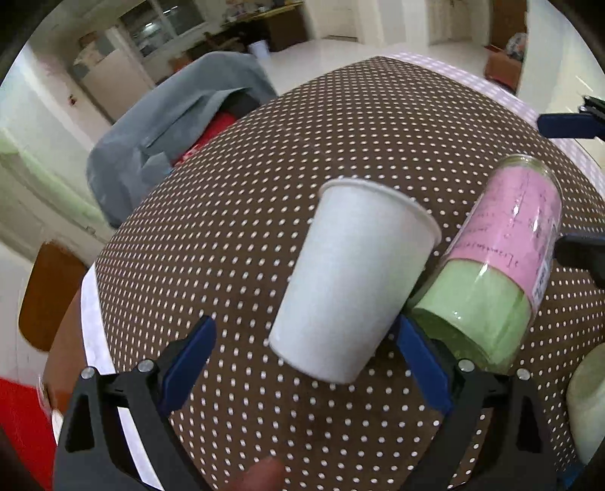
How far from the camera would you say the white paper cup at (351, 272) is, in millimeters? About 98 millimeters
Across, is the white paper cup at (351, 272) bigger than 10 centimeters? Nope
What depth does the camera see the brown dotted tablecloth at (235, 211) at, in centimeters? About 20.4 centimeters
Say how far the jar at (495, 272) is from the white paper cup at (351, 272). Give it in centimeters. About 6.7 centimeters
